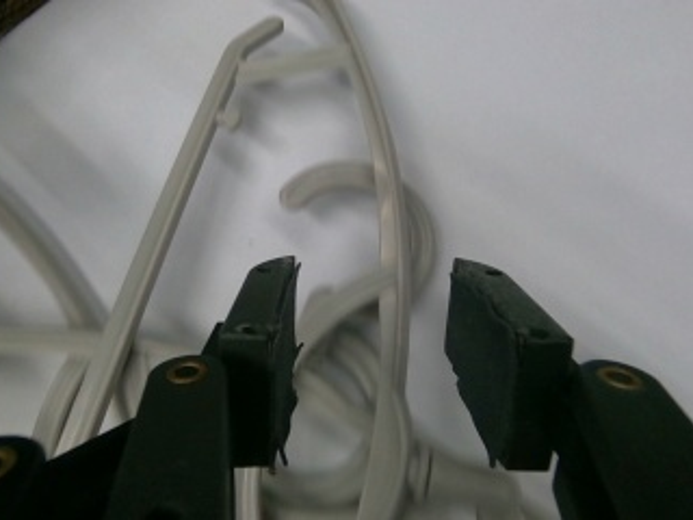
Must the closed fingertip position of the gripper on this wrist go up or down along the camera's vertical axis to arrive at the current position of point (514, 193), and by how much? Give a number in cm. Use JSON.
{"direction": "up", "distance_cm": 3.3}

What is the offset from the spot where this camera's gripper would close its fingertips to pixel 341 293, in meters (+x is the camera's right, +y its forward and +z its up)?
(-0.006, 0.063, -0.006)

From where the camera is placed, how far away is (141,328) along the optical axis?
0.18 metres

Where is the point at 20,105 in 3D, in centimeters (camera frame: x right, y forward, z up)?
(-16.4, 22.9, 7.8)

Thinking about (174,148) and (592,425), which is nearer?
(592,425)

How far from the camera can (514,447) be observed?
0.07 metres

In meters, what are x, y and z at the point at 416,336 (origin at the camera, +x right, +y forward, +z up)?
(0.026, 0.176, -0.028)

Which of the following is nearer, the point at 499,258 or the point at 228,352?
the point at 228,352

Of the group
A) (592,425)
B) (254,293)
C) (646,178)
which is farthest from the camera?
(646,178)

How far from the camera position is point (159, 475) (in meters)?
0.05

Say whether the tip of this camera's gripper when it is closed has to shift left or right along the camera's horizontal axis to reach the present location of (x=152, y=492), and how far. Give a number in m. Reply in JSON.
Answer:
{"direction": "left", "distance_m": 0.024}

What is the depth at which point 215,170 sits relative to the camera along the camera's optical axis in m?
0.21

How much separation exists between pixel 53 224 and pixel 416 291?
0.16 meters

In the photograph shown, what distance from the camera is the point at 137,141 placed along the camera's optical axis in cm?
21.6

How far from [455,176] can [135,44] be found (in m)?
0.18

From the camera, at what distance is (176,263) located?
19.3 cm

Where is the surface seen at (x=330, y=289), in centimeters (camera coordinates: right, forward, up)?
(-0.7, 18.4, -1.1)

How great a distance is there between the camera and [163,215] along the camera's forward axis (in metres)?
0.20

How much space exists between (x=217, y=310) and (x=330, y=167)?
72 mm

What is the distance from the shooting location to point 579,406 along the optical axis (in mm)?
66

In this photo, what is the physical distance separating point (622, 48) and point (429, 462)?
19.6 cm

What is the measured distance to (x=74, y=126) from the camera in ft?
0.73

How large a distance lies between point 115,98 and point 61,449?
16.1cm

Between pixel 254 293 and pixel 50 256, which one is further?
pixel 50 256

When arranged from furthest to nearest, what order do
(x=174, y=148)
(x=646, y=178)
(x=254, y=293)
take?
(x=174, y=148) → (x=646, y=178) → (x=254, y=293)

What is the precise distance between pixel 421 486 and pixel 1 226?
20.4 centimetres

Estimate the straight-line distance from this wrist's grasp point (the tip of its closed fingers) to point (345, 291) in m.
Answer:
0.06
